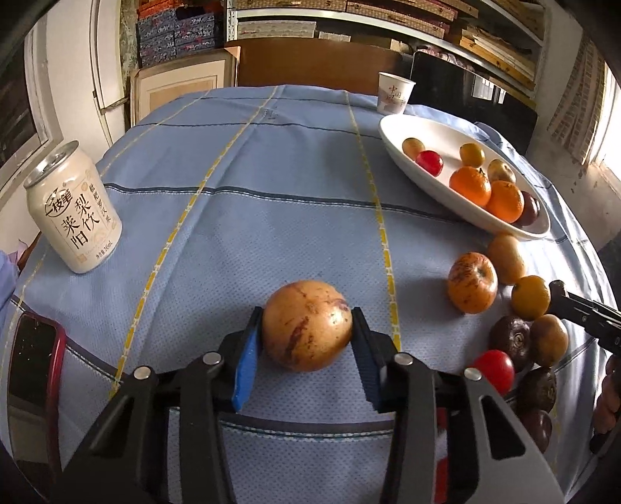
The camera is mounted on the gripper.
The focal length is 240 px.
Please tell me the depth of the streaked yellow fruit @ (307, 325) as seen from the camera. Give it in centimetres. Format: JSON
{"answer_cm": 9.6}
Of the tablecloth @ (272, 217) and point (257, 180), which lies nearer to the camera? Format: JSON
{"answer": "tablecloth @ (272, 217)"}
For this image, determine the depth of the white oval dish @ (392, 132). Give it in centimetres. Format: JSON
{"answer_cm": 25.3}
